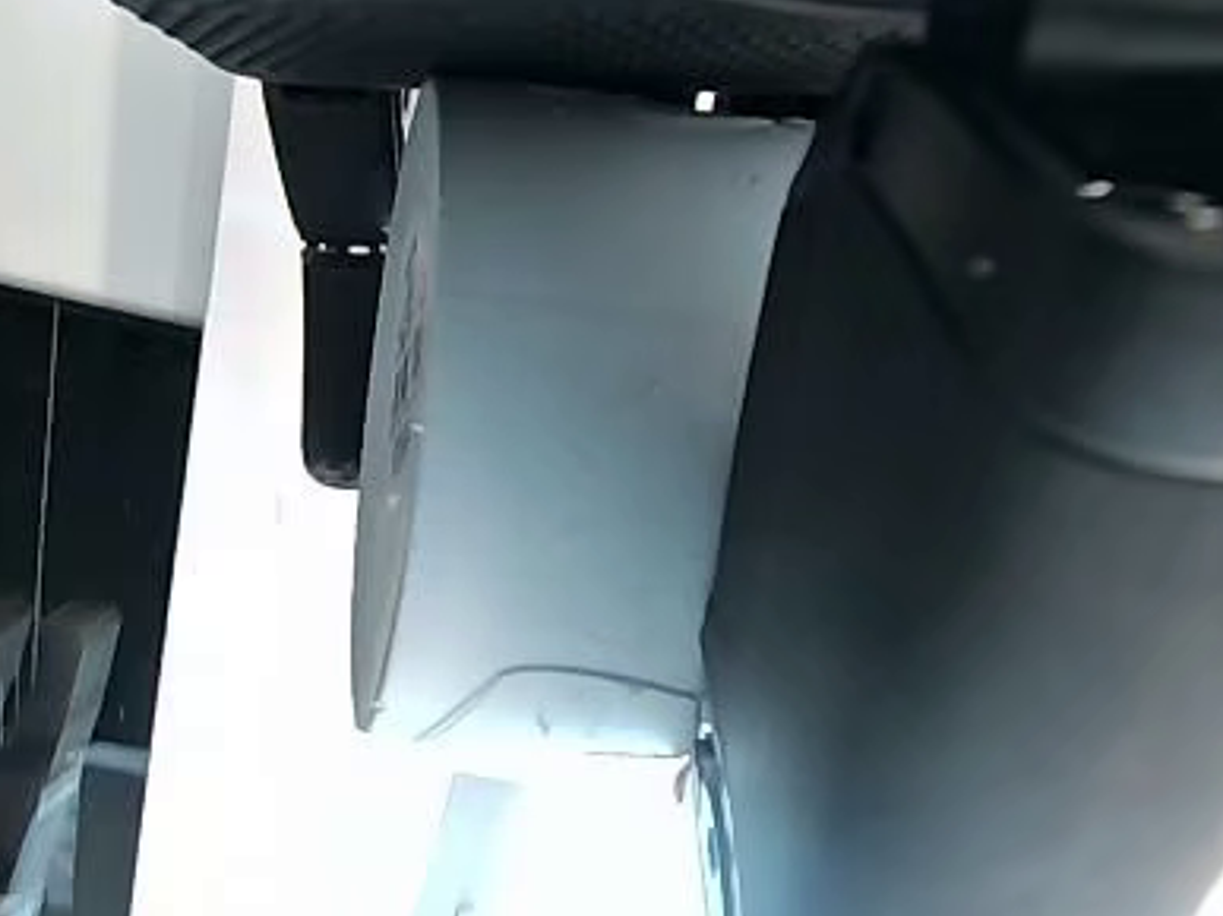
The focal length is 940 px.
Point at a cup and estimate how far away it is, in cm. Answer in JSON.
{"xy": [560, 421], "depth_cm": 7.0}
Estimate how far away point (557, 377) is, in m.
0.07
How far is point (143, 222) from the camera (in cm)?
36.6
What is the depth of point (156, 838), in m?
0.43
